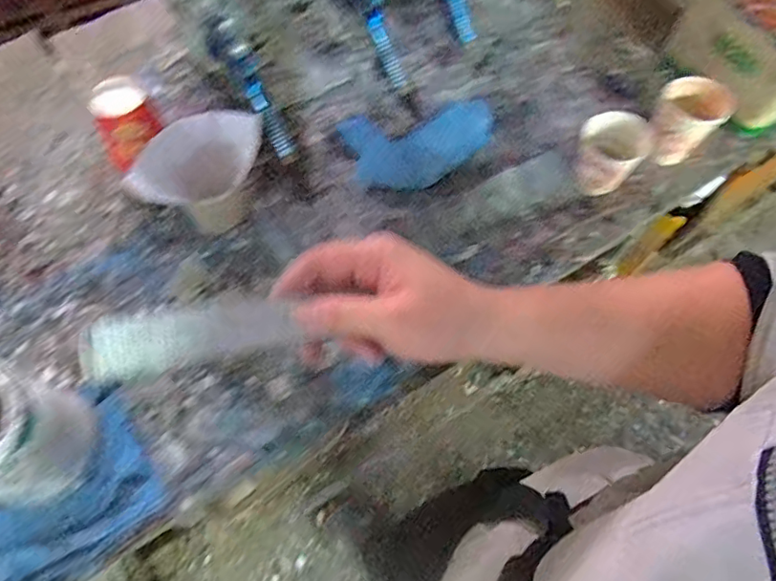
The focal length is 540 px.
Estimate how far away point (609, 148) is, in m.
0.611
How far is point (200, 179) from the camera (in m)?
0.558
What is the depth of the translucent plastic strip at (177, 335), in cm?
32.7
